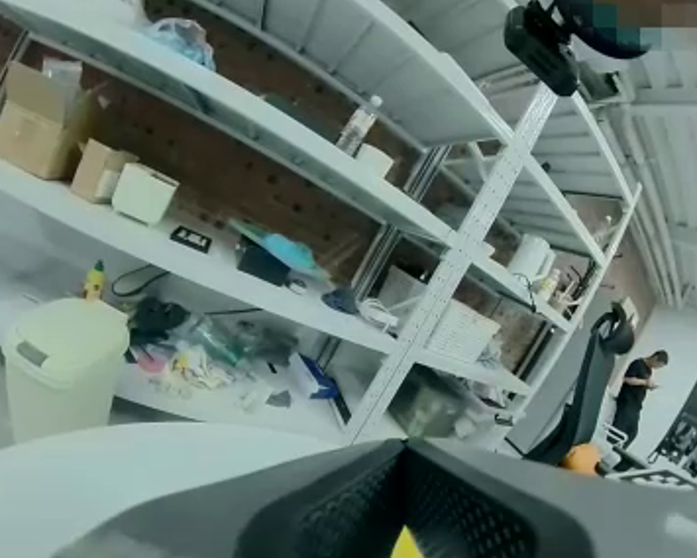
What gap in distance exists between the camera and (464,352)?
112.4cm

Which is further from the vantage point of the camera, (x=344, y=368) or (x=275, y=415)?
(x=344, y=368)

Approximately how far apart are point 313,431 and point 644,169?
2816 millimetres

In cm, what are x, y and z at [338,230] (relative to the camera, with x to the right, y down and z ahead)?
(-5.0, -23.8, 145.9)

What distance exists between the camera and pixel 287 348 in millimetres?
1313

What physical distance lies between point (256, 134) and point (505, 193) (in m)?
0.975

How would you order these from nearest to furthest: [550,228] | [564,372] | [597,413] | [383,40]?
[383,40] < [597,413] < [550,228] < [564,372]

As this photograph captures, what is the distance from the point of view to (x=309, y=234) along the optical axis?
142.7 centimetres

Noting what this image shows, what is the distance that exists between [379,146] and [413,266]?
0.660m

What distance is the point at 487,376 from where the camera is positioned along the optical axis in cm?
119.0

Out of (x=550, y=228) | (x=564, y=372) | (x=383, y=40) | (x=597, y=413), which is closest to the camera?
(x=383, y=40)

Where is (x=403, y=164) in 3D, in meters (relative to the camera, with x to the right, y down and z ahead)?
(0.273, -0.597, 1.450)

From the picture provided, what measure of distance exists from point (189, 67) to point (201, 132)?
0.652 m

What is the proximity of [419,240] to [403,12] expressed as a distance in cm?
111.8

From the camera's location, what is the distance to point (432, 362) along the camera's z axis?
1049 mm

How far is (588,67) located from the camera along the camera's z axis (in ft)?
4.294

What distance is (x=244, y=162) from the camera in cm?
124.6

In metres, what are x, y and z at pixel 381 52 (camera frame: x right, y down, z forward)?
(0.089, -0.756, 0.843)

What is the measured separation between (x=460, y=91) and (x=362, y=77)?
495 millimetres

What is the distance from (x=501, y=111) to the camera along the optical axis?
1.354 m

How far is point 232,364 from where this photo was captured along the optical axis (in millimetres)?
1028

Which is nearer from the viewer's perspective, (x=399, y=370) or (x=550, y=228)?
(x=399, y=370)

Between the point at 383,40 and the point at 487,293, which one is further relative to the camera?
the point at 487,293
